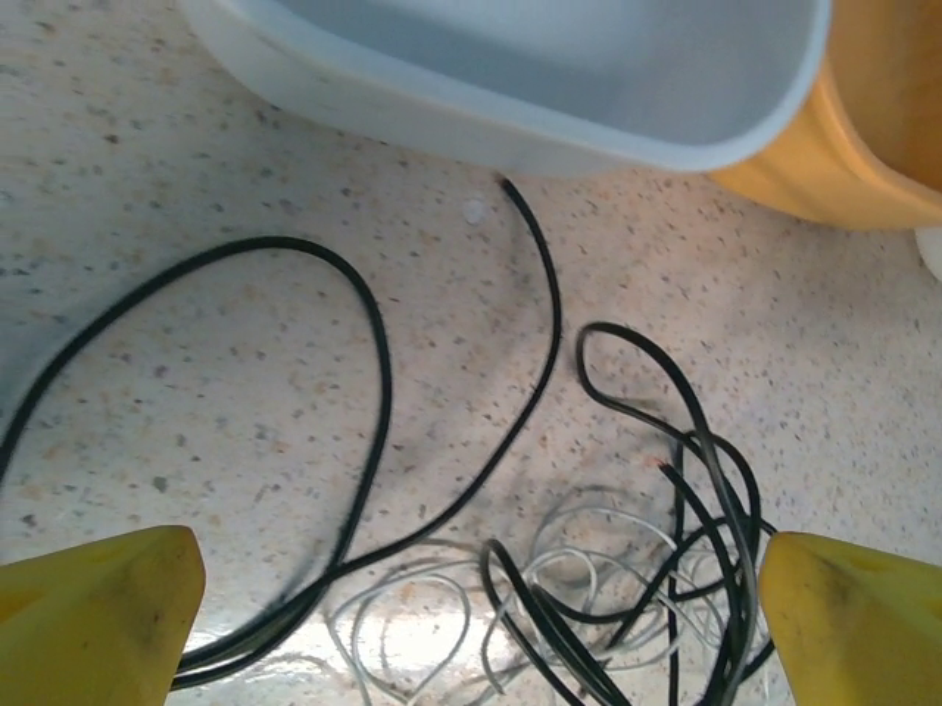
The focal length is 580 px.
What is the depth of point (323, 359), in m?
0.16
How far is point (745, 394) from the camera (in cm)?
23.6
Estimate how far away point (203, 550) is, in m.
0.15
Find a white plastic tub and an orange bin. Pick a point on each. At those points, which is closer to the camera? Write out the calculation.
White plastic tub: pixel (548, 87), depth ≈ 18.2 cm
Orange bin: pixel (855, 162), depth ≈ 15.9 cm
Depths: 15.9 < 18.2
Answer: orange bin
